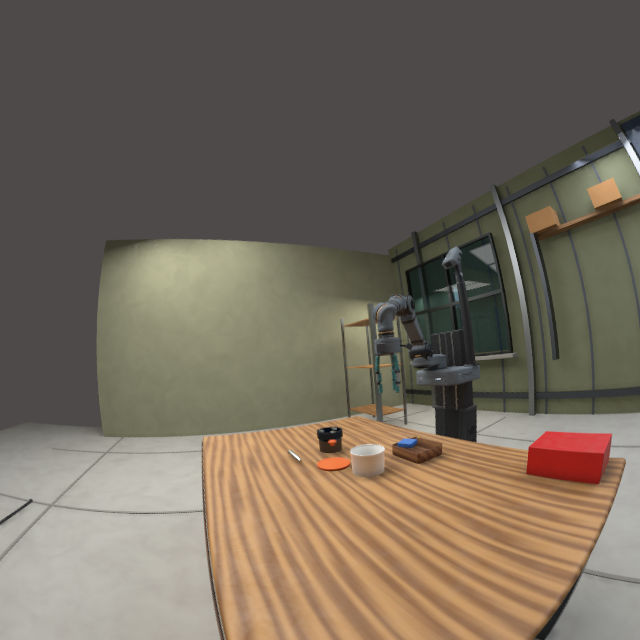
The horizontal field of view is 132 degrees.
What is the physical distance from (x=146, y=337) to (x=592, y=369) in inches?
272.32

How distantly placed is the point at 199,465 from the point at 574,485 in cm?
349.7

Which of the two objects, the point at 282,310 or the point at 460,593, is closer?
the point at 460,593

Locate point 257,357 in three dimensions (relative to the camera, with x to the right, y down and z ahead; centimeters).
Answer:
(-113.5, 68.1, 493.9)

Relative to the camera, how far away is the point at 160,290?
4.396 metres

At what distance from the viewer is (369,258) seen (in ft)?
20.739

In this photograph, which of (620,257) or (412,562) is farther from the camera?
(620,257)

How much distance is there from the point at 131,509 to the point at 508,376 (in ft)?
17.113

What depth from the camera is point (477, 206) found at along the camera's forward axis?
420.4 cm

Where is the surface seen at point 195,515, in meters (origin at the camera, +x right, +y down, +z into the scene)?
(-0.998, 1.567, 1.689)

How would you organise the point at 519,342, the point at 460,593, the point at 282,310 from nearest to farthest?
the point at 460,593
the point at 519,342
the point at 282,310

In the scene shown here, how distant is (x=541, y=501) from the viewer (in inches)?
16.15

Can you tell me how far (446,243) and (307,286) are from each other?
294.7 centimetres

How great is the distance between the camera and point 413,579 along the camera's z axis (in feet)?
1.019

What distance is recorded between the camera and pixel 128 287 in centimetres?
414.9

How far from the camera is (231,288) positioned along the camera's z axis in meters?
4.942

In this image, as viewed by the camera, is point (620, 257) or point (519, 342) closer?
point (620, 257)

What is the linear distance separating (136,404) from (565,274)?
7.051 metres

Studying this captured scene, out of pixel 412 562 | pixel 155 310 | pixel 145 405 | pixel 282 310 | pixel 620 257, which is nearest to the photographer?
pixel 412 562

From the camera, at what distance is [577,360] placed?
104.91 inches

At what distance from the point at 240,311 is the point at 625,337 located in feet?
20.059

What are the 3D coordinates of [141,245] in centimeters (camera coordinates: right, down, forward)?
(-333.6, -139.2, 433.4)

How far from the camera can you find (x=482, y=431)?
3.146m
